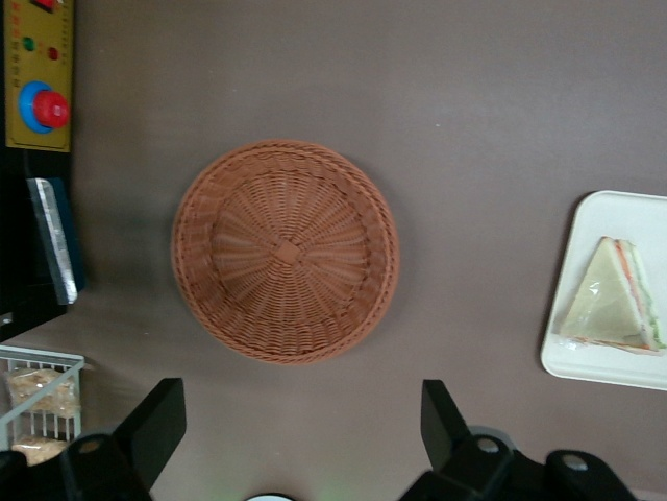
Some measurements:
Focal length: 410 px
closer one? point 449,400 / point 511,66
=> point 449,400
Give me the range from the camera to point 625,69. (in mm) Digits only.
=> 483
How far back from the lens is point 647,102 in mm? Digits only.
=> 490
